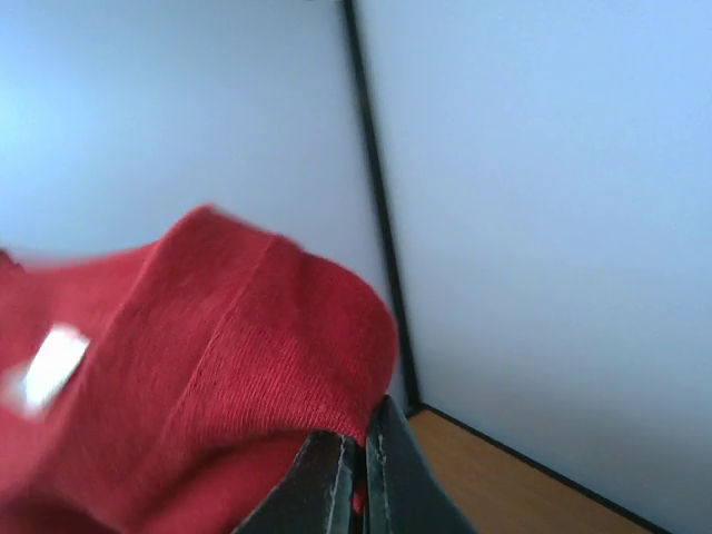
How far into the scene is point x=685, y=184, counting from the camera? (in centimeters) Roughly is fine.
That's 51cm.
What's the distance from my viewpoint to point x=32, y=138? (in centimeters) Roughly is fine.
That's 63cm.
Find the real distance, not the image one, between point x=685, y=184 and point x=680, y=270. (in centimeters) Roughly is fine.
I get 11cm.
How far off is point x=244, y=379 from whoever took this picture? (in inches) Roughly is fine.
I'd say 3in.
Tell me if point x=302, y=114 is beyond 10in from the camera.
Yes.
